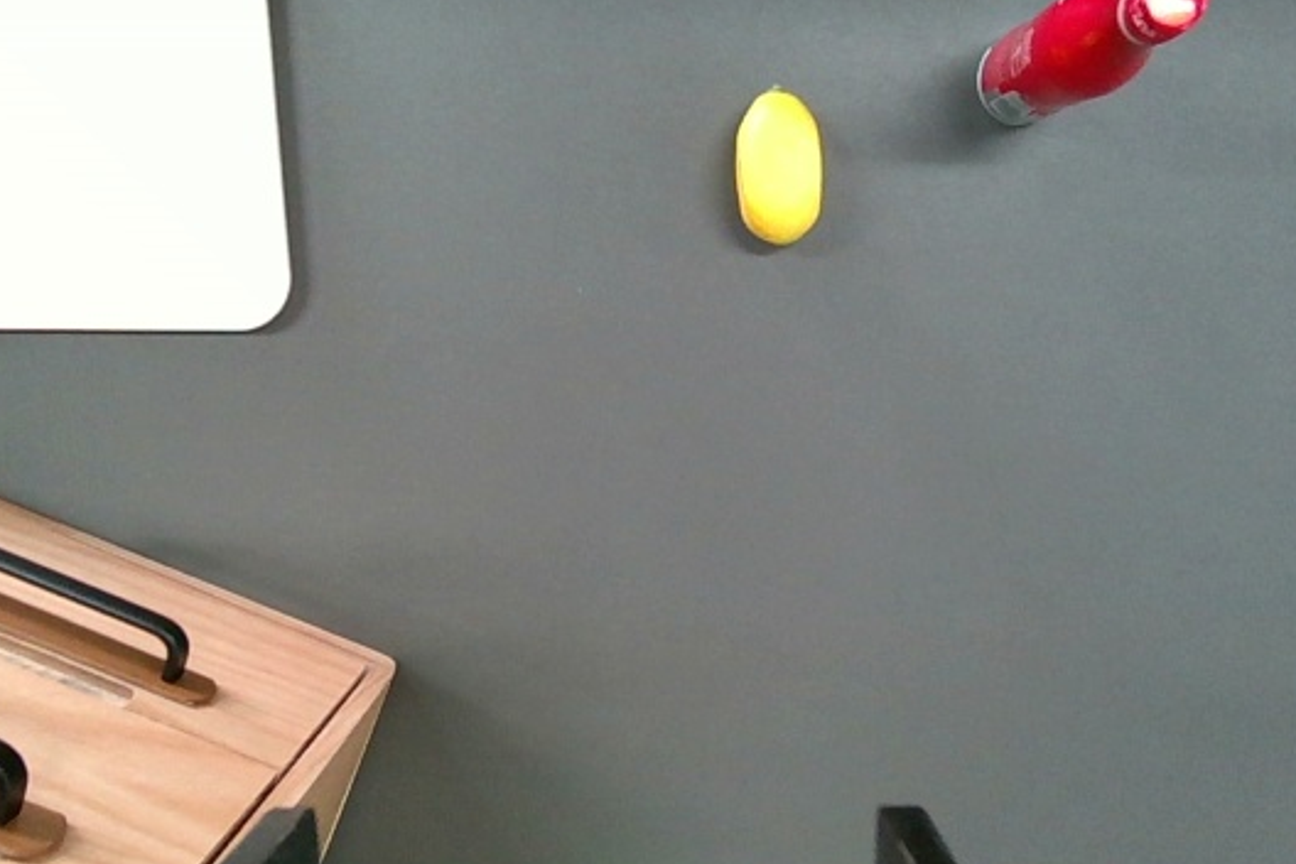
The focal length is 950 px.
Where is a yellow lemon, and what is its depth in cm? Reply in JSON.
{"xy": [774, 143], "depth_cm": 52.0}
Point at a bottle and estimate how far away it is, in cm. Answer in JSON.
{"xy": [1086, 45], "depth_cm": 42.5}
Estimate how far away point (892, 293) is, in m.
0.578
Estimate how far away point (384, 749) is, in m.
0.663
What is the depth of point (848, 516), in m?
0.614
